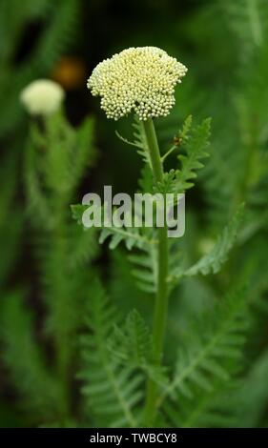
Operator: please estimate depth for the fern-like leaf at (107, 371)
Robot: 36.0 in
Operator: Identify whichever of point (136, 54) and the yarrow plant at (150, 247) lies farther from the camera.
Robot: the yarrow plant at (150, 247)
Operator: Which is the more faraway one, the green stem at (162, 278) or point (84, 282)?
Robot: point (84, 282)
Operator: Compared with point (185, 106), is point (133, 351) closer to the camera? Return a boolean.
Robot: true
